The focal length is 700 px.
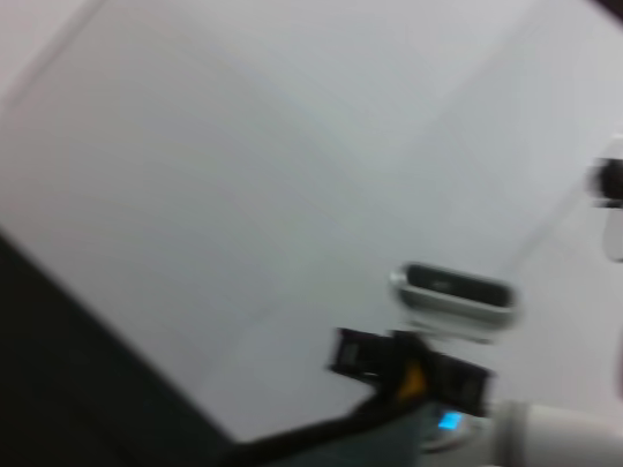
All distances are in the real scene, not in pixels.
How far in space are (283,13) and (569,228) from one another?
0.66m

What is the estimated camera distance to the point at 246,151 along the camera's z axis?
0.88 metres

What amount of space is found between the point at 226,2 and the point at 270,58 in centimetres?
8.2

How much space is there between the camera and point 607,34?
1.21 meters

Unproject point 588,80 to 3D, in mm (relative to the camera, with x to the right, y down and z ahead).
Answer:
(459, -254, 1203)

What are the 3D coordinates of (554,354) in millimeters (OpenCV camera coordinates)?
(430, 216, 1271)

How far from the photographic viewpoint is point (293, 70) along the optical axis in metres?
0.89

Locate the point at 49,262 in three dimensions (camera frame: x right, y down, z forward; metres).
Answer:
(-0.314, 0.035, 0.833)

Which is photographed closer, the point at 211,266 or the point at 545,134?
the point at 211,266

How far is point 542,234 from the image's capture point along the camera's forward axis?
47.72 inches

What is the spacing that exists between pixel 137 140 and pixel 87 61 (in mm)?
105

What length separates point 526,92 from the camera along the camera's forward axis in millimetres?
1144

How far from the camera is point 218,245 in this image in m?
0.89

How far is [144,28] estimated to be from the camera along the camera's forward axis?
824mm

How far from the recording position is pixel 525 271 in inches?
47.58

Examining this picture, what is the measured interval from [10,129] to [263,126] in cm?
29.7

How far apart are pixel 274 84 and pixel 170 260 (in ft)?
0.83

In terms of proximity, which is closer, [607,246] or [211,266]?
[211,266]

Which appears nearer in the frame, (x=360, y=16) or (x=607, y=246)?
(x=360, y=16)

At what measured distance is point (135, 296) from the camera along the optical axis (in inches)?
33.70

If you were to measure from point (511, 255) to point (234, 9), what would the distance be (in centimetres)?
62.6
